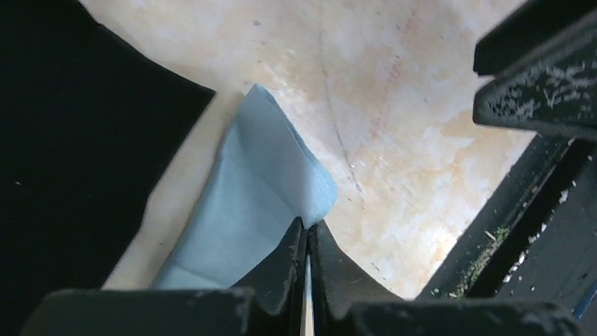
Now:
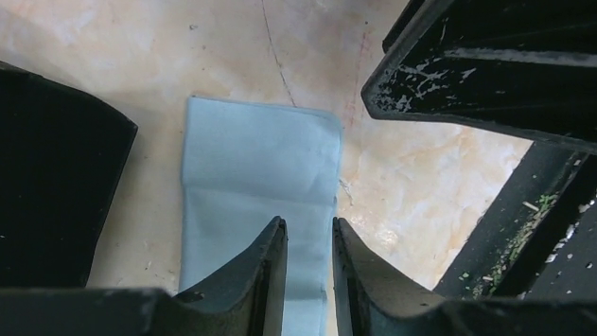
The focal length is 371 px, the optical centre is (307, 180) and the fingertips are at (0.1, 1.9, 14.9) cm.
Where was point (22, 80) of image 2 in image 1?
[92, 27]
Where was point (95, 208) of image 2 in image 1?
[152, 163]
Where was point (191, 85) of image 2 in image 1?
[245, 73]
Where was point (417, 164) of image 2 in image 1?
[419, 181]
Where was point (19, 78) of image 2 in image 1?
[91, 24]
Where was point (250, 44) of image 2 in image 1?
[303, 50]
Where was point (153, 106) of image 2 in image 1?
[206, 84]
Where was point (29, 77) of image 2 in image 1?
[98, 27]
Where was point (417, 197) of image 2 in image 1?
[416, 210]
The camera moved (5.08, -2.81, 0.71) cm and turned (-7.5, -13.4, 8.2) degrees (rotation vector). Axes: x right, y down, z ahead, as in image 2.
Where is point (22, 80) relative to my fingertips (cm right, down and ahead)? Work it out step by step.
Same point in image 1: (92, 27)
Lens distortion: small
With the camera's turn undone = (92, 27) rotated by (7.5, 13.4, -8.2) degrees = (166, 12)
Shift in x = 166 - 22 = 144 px
Pixels from centre = 166 - 307 = -141 px
Depth = (focal length × move right - pixels from centre × move ahead) / shift = (371 × 5.08 - (-141) × 0.71) / 144 = (1884.68 - (-100.11)) / 144 = 1984.79 / 144 = 13.8 cm
Right of the camera ≈ -10.8 cm
Down from the camera ≈ -3.8 cm
From the fingertips = (right, down, depth) - fingertips = (-10.8, -3.8, 13.8) - (0.1, 1.9, 14.9) = (-10.9, -5.7, -1.1) cm
Would closing now pinch that exact spot? no
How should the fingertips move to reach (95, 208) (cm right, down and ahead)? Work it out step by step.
Same point in image 1: (152, 163)
Lens distortion: small
With the camera's turn undone = (152, 163) rotated by (7.5, 13.4, -8.2) degrees = (241, 132)
Shift in x = 241 - 95 = 146 px
Pixels from centre = 241 - 307 = -66 px
Depth = (focal length × move right - pixels from centre × move ahead) / shift = (371 × 5.08 - (-66) × 0.71) / 146 = (1884.68 - (-46.86)) / 146 = 1931.54 / 146 = 13.2 cm
Right of the camera ≈ -7.7 cm
Down from the camera ≈ 1.0 cm
From the fingertips = (right, down, depth) - fingertips = (-7.7, 1.0, 13.2) - (0.1, 1.9, 14.9) = (-7.8, -0.9, -1.7) cm
Would closing now pinch that exact spot? no
